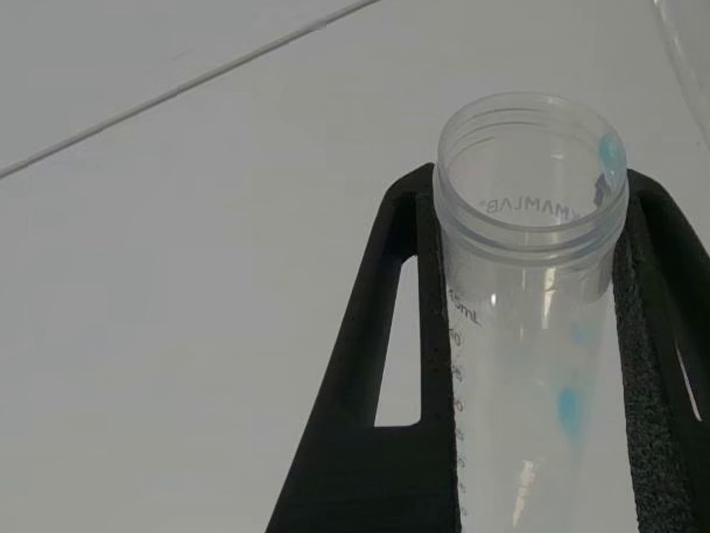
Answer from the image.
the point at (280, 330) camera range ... 424 mm
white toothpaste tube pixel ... not in frame
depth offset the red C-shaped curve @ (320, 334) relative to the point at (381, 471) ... not in view
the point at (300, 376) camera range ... 419 mm
